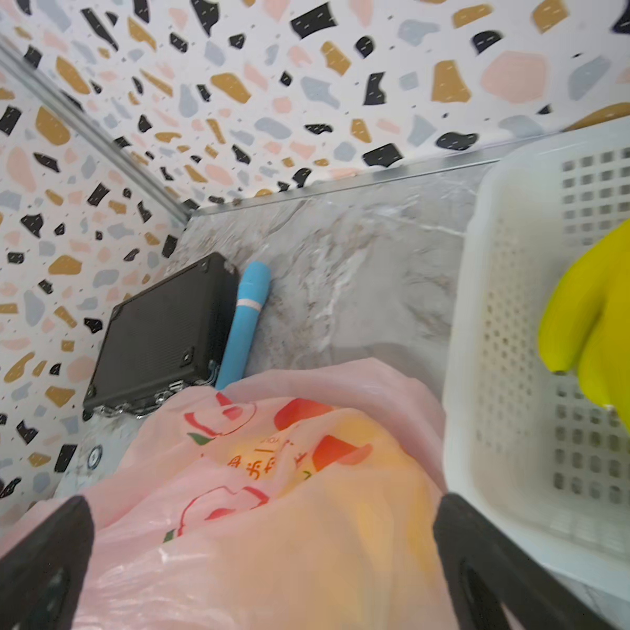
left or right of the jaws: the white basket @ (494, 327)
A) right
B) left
A)
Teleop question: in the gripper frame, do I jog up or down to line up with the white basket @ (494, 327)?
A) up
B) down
B)
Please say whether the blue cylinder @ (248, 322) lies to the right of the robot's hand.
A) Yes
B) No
B)
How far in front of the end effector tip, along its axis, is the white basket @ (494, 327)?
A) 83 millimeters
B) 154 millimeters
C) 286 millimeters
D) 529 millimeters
B)
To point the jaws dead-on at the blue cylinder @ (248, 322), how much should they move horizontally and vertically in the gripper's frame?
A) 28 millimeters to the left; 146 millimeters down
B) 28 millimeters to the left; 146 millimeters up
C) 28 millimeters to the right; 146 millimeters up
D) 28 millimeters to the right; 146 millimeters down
A)
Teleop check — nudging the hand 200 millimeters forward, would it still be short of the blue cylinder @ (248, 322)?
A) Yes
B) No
A)
